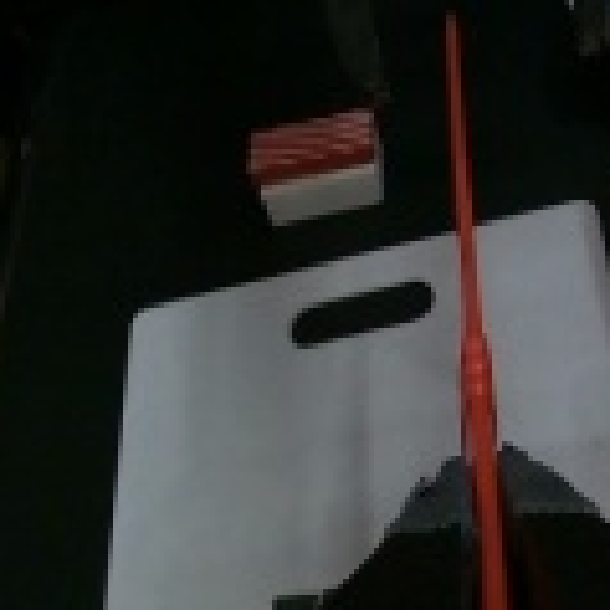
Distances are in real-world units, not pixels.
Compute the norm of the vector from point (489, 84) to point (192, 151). 19cm
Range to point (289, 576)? 38cm
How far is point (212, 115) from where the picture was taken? 56cm
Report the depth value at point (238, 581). 39cm
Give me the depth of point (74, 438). 46cm
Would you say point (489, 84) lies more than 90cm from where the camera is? no
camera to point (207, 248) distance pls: 50cm
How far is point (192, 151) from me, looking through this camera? 55cm
